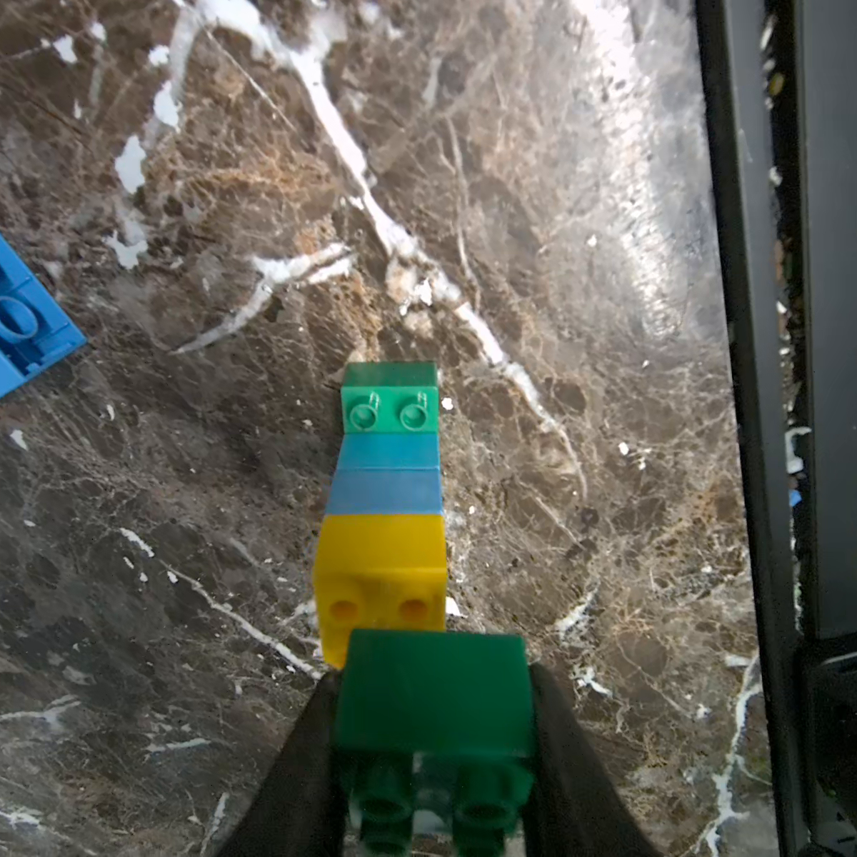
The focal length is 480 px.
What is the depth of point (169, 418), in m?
0.181
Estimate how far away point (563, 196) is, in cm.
14.6
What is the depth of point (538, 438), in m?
0.186
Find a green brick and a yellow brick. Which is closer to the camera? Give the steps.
Green brick: at (389, 394), depth ~ 15.5 cm
Yellow brick: at (380, 573), depth ~ 11.5 cm
Comparison: 11.5 < 15.5
Answer: yellow brick
